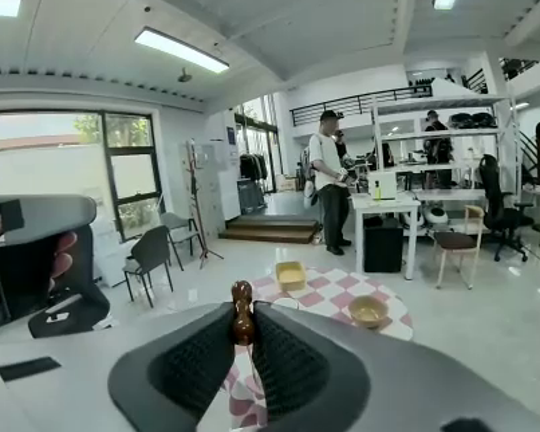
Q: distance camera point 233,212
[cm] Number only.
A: 423
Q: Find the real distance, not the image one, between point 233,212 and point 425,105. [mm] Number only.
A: 3855
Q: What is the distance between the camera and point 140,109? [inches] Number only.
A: 106
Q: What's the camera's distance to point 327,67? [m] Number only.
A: 2.82
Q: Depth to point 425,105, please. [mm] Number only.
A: 2207
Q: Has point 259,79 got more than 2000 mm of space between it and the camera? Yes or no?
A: Yes
